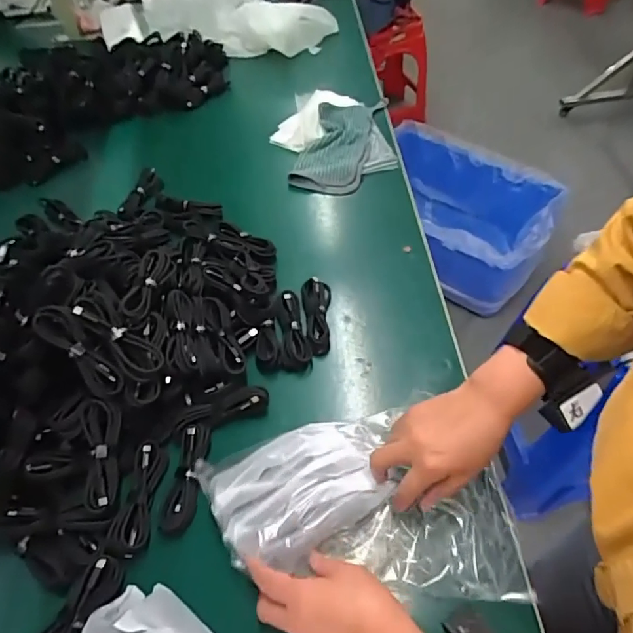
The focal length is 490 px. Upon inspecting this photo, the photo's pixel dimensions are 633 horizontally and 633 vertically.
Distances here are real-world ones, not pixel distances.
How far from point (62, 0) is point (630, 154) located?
82.26 inches

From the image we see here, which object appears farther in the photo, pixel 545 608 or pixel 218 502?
pixel 545 608

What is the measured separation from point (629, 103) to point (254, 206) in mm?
1853

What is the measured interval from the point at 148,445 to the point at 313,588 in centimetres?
23.9

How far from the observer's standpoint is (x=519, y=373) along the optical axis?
0.420 m

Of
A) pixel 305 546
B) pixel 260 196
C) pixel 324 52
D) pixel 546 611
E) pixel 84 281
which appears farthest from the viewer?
pixel 324 52

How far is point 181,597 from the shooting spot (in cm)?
46.7

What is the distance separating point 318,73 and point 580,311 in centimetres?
86.0

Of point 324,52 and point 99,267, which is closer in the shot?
point 99,267

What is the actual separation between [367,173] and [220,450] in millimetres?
494

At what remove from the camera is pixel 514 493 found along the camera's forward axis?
3.530 ft

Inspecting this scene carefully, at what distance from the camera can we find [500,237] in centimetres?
167.8

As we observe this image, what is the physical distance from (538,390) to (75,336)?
0.446 m

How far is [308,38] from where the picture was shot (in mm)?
1088

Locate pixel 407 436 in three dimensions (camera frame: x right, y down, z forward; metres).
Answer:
(0.083, 0.109, 0.443)

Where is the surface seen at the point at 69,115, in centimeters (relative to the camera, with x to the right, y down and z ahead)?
(-44.3, -36.1, 87.7)

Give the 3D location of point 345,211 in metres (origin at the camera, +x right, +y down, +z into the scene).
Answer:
(0.046, -0.171, 0.793)

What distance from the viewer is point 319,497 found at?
1.553 ft

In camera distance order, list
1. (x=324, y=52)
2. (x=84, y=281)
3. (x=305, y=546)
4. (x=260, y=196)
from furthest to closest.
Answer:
(x=324, y=52) → (x=260, y=196) → (x=84, y=281) → (x=305, y=546)

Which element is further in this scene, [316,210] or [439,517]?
[316,210]

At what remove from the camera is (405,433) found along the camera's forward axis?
0.448 m

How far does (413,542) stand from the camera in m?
0.469

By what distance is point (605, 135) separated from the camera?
2031mm
